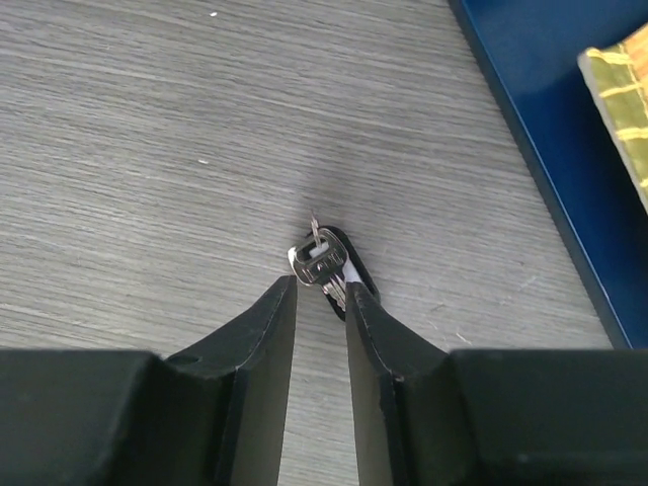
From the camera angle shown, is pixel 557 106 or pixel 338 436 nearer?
pixel 557 106

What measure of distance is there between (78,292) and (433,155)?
0.585ft

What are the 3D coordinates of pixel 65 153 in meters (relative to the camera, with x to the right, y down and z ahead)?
(-0.121, -0.042, 0.183)

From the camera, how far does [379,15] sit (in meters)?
0.171

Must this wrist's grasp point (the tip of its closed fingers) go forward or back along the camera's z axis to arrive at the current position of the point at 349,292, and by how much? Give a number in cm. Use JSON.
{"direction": "back", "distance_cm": 2.2}

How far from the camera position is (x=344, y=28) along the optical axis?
173 millimetres

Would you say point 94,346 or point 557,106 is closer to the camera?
point 557,106

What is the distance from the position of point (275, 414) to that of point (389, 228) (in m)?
0.104

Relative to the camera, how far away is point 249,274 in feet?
0.604

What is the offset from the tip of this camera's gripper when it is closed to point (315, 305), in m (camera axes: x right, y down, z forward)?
(-0.002, 0.011, 0.035)

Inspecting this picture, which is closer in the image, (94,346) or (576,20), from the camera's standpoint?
(576,20)

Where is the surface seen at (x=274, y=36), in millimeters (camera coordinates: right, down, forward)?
(-22, -91, 174)

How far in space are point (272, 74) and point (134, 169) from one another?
7.7cm

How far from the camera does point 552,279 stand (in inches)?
7.00

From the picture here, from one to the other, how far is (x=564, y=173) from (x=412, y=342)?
0.425ft

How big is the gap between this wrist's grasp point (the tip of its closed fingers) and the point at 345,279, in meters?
0.033

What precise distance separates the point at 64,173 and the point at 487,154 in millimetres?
194

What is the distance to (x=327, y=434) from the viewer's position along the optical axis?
189mm

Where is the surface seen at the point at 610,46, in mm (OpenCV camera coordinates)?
(120, -83, 166)

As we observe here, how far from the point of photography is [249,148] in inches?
7.04

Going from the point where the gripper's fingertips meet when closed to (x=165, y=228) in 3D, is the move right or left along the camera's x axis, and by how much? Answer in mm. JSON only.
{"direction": "left", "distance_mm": 72}

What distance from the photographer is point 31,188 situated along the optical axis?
18.5 centimetres

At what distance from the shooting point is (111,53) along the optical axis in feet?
0.584

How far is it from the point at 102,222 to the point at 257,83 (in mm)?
97

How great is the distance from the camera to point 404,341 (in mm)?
87
